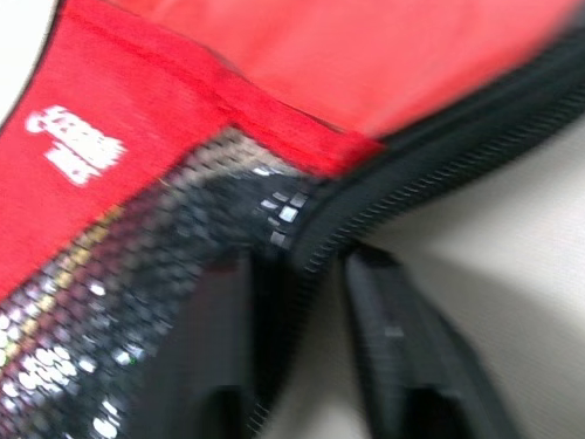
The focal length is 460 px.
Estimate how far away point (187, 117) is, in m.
0.115
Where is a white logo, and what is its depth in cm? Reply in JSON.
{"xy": [83, 151], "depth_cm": 12.4}
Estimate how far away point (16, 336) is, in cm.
11.0
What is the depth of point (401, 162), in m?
0.085
